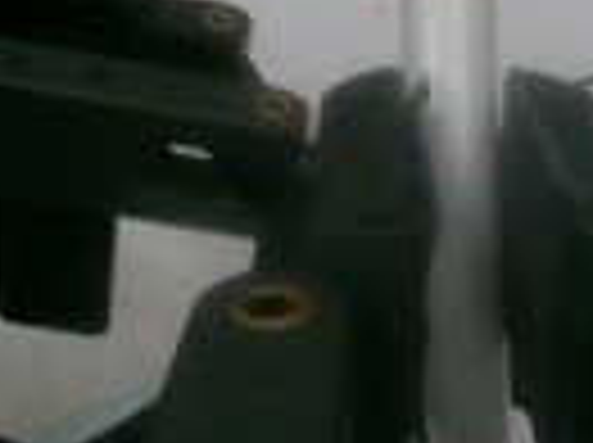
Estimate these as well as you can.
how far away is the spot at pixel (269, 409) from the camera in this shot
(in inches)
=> ~2.5in
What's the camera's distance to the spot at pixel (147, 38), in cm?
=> ~13.3cm
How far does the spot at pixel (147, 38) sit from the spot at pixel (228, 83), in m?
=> ~0.019m
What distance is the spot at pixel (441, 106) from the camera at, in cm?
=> ~9.3cm
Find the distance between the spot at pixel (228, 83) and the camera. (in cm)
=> ~12.1cm
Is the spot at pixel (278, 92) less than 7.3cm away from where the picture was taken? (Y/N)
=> N
